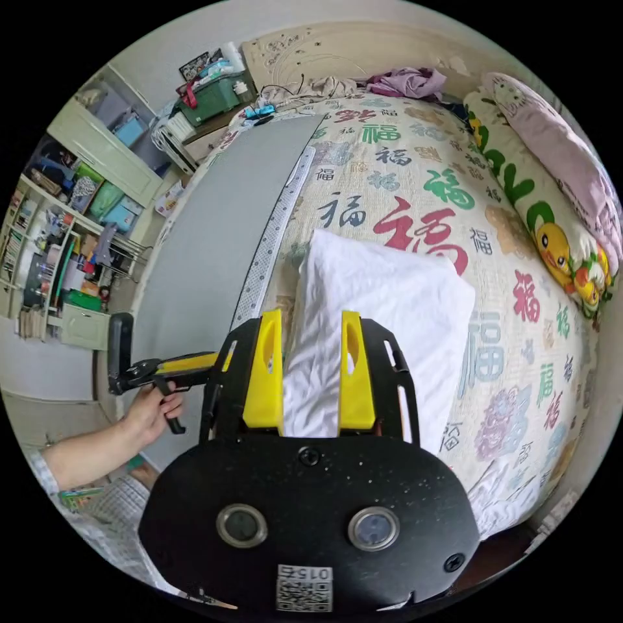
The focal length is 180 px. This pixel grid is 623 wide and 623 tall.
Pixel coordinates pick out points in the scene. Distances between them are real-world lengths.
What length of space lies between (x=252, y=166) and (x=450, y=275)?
2.605 ft

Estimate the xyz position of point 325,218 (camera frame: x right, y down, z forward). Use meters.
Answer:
(0.032, -0.259, 0.448)

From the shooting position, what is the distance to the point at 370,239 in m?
0.406

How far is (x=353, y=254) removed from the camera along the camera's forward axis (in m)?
0.317

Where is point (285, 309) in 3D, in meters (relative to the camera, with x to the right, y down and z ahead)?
(-0.063, -0.013, 0.412)

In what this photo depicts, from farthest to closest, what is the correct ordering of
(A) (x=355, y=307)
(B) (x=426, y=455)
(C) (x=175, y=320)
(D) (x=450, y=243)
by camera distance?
(C) (x=175, y=320), (D) (x=450, y=243), (A) (x=355, y=307), (B) (x=426, y=455)

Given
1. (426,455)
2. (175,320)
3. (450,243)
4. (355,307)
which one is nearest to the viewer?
(426,455)

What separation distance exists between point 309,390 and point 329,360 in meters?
0.074

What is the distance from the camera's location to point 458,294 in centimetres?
27.9

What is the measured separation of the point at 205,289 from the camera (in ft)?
1.566

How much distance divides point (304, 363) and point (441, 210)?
53.1cm

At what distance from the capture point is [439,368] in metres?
0.274

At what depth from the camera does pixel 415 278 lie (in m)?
0.288

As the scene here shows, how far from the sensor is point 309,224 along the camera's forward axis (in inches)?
17.90

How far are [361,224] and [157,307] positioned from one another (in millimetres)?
723

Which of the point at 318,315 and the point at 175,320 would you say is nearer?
the point at 318,315

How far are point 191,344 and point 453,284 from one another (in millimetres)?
648

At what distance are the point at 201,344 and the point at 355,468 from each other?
20.19 inches

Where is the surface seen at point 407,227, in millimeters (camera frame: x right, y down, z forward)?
(236, -220, 391)

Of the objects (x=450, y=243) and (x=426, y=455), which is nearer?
(x=426, y=455)

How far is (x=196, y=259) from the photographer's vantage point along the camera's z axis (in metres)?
0.516

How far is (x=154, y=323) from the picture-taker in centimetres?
50.9

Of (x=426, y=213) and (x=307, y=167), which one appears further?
(x=307, y=167)
